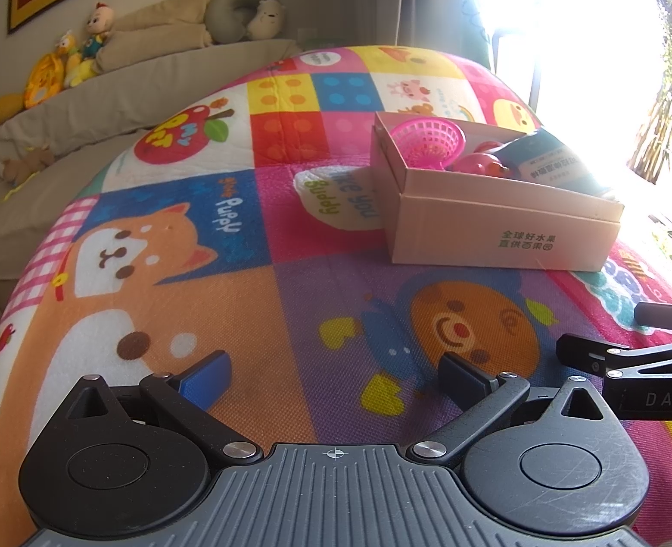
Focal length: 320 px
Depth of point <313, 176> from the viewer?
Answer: Maybe 33.6 centimeters.
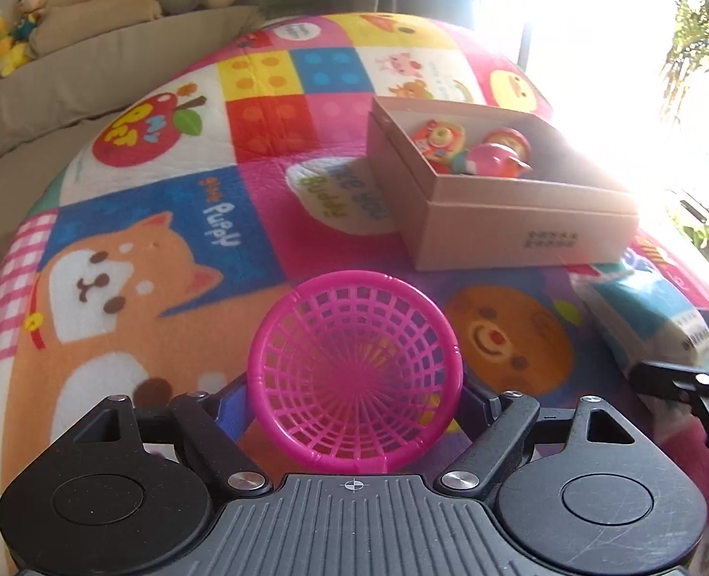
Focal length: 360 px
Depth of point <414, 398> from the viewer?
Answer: Maybe 11.5 centimeters.
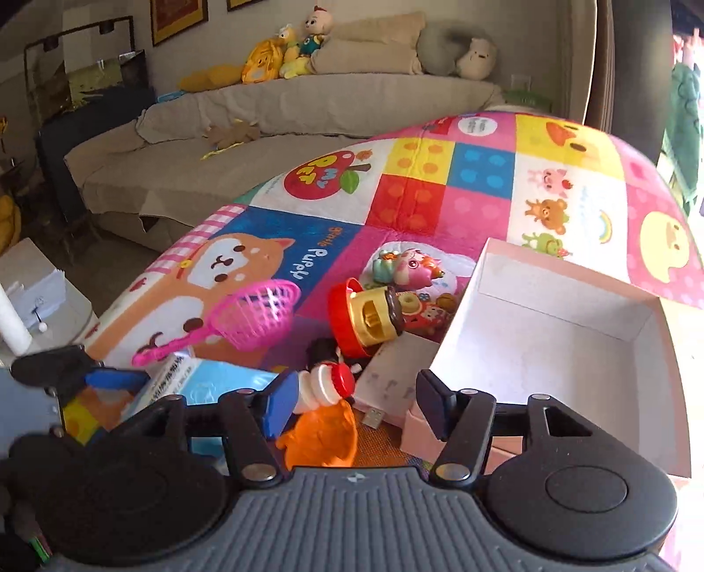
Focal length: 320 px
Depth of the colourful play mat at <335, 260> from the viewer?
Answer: Maybe 38.3 centimeters.
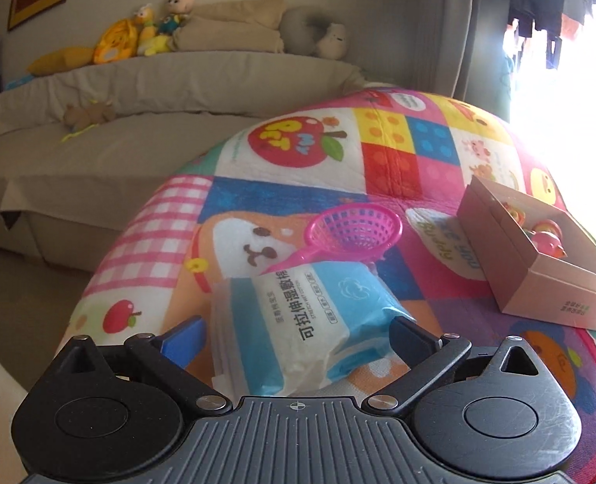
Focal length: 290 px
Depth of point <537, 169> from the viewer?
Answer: Maybe 49.3 centimeters.
